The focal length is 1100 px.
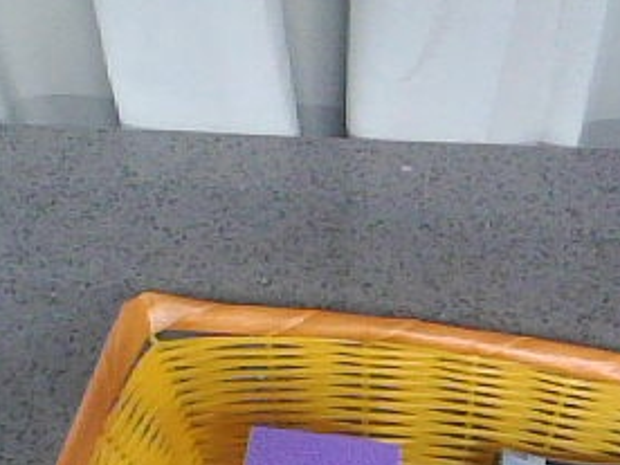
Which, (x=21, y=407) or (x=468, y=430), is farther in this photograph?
(x=21, y=407)

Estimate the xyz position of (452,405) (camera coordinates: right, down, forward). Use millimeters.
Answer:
(61, 74, 473)

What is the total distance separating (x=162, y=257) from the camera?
0.570 m

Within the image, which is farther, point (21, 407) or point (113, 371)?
point (21, 407)

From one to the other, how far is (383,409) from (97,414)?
0.124 meters

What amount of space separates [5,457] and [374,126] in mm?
259

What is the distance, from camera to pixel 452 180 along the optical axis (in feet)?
1.951

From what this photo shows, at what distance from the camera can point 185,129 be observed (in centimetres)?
62.5

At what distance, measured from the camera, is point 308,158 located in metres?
0.607

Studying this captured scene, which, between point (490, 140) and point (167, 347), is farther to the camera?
point (490, 140)

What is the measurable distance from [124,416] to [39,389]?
0.092m

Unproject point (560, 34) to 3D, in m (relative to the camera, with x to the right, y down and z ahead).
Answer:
(0.121, -0.095, 0.547)

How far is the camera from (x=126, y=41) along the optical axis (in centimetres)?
57.7

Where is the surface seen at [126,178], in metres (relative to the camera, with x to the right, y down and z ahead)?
(-0.099, -0.029, 0.602)

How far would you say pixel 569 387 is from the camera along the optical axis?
0.459 metres

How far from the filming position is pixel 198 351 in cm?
47.1

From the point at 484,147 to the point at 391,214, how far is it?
0.069 m

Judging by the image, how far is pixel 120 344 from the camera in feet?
1.500

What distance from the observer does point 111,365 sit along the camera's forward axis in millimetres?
451

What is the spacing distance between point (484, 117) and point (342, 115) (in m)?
0.080

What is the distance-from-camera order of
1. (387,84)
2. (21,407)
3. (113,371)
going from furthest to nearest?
1. (387,84)
2. (21,407)
3. (113,371)

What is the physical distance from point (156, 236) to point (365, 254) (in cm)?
11.0

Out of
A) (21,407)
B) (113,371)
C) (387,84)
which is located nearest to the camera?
(113,371)
